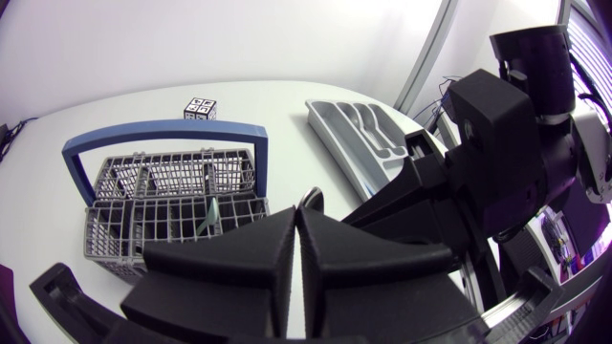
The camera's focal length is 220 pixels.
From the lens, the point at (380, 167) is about 463 mm away.
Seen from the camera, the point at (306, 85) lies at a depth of 786 mm.
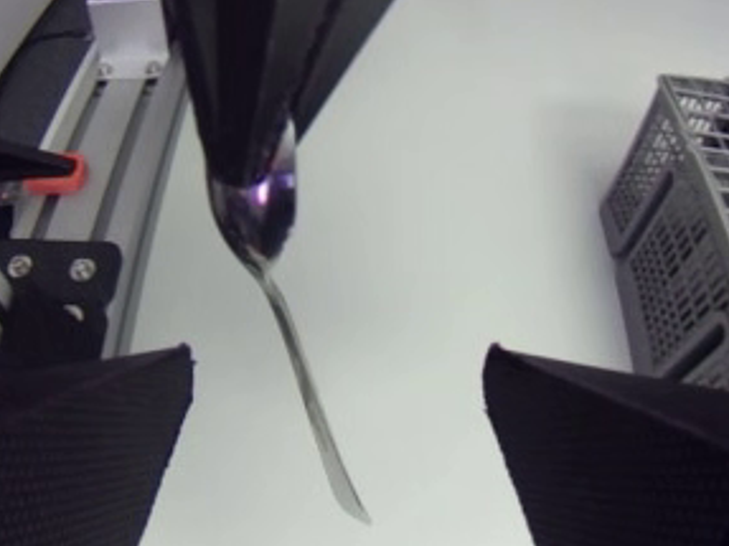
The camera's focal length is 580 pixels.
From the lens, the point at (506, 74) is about 479 mm away.
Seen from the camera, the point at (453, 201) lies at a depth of 389 mm.
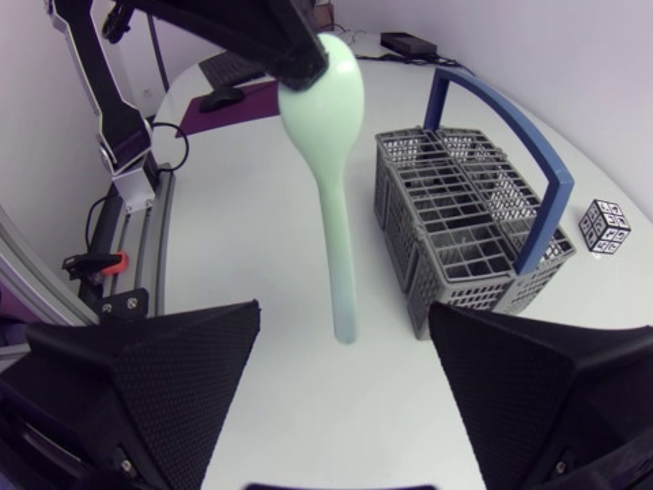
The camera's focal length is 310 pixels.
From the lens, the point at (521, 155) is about 515 mm away.
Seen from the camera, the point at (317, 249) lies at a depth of 395 mm.
